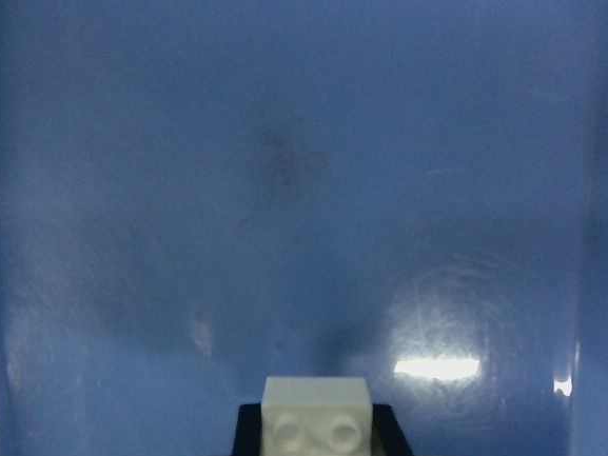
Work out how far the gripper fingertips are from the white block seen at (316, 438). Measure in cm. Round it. 2 centimeters
